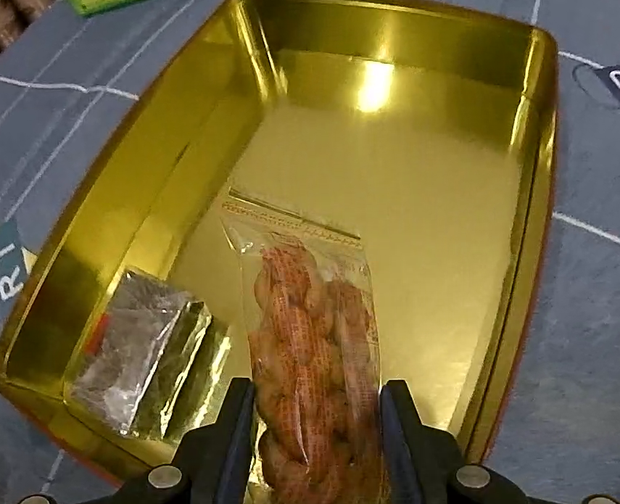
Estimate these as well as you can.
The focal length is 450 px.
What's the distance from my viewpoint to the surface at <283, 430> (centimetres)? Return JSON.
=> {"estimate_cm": 9.7}
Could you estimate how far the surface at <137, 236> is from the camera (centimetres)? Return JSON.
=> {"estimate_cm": 20.7}
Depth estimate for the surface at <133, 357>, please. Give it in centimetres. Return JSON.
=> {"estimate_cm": 15.5}
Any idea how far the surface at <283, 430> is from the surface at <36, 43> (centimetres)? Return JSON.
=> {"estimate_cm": 46.0}
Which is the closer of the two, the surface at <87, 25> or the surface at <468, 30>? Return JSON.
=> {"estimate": "surface at <468, 30>"}
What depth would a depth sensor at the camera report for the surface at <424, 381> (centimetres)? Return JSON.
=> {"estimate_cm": 15.9}
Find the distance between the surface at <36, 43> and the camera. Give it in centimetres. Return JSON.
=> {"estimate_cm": 36.1}
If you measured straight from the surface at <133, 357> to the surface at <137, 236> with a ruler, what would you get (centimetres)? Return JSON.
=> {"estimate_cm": 7.2}
